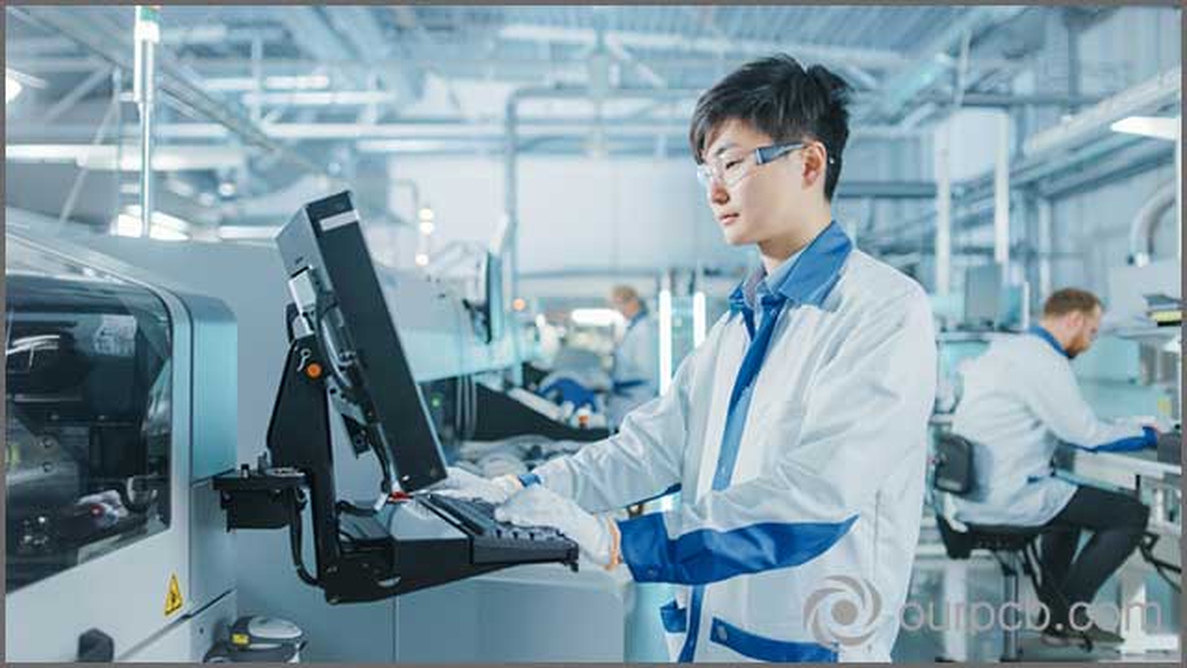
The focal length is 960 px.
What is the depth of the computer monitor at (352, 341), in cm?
106.3
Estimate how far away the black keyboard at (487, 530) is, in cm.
112.6
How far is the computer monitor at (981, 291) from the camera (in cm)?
470.7
